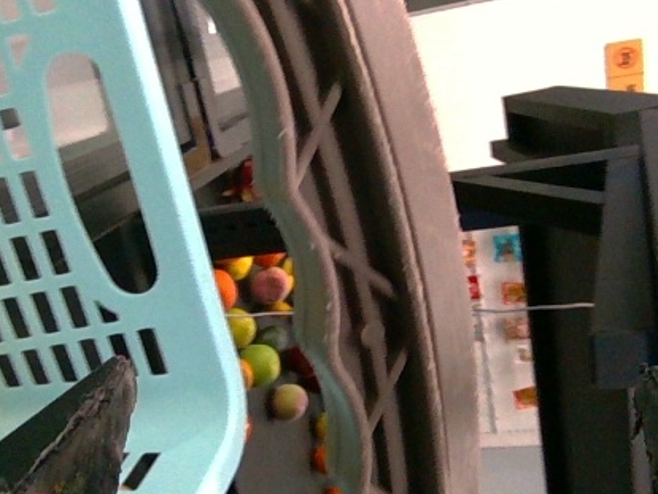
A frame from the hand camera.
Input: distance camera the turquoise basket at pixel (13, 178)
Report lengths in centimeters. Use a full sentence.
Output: The turquoise basket at pixel (13, 178) appears at a camera distance of 28.3 centimeters.
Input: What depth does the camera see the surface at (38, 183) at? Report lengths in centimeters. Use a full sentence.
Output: The surface at (38, 183) appears at a camera distance of 28.4 centimeters.
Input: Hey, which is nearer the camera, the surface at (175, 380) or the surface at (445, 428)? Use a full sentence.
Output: Out of the surface at (175, 380) and the surface at (445, 428), closest to the camera is the surface at (445, 428).
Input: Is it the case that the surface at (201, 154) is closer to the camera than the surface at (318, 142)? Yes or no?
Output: No
